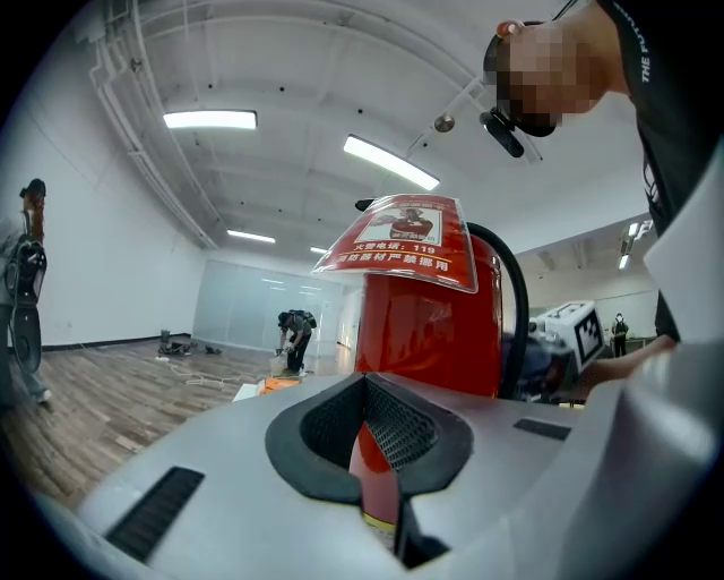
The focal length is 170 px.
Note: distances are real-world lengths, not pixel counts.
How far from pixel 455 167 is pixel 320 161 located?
2.42 m

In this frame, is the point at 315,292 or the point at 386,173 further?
the point at 315,292

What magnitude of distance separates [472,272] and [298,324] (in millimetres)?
3221

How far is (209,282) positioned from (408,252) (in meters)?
6.31

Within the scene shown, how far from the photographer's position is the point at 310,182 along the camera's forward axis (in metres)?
3.24

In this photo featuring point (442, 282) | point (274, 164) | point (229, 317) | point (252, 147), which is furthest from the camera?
point (229, 317)

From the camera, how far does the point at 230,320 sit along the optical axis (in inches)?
168.54

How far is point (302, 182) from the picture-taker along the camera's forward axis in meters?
3.25

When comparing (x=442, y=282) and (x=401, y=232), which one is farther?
(x=401, y=232)

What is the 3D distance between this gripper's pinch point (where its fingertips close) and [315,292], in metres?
5.65

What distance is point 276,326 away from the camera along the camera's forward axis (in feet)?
15.75

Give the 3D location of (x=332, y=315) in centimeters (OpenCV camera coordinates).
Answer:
(-105.9, 86.8, 568.9)

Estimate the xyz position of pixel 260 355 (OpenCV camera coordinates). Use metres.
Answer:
(-2.702, 1.723, 3.961)

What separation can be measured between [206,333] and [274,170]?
4.84 meters

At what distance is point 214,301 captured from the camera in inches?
165.21

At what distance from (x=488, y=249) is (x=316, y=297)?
5.65 metres

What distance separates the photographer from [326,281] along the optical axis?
5.73 metres

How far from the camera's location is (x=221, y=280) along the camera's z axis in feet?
14.36

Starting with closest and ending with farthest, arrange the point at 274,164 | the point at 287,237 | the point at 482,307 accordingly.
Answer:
the point at 482,307 → the point at 274,164 → the point at 287,237

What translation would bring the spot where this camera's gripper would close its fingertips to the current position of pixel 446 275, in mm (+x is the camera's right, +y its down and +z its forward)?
(36, -61, -24)

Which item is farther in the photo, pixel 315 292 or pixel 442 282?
pixel 315 292

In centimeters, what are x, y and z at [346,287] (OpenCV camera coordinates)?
(-61.9, -10.0, 633.0)

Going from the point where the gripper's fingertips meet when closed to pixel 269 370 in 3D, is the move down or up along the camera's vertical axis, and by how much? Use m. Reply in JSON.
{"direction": "down", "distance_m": 1.545}

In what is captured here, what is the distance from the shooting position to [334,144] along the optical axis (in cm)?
234.3

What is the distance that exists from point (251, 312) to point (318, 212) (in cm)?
347.7

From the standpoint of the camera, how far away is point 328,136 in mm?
2187

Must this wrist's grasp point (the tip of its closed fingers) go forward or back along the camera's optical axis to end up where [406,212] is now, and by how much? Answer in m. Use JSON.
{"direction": "forward", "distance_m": 0.027}
